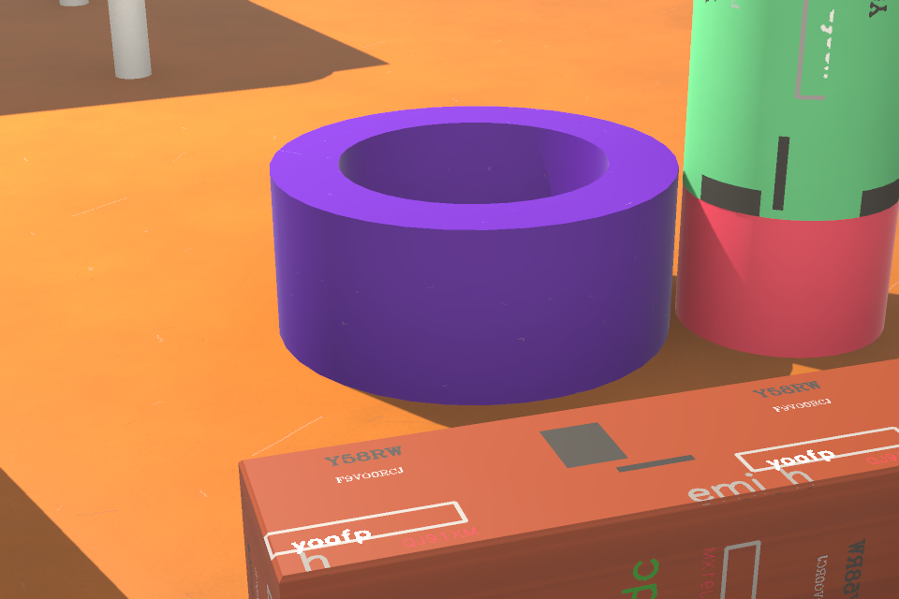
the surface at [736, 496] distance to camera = 24.0 centimetres
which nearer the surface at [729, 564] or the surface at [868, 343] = The surface at [729, 564]
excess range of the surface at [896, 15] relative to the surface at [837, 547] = 9.7 centimetres
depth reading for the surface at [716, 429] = 26.2 centimetres
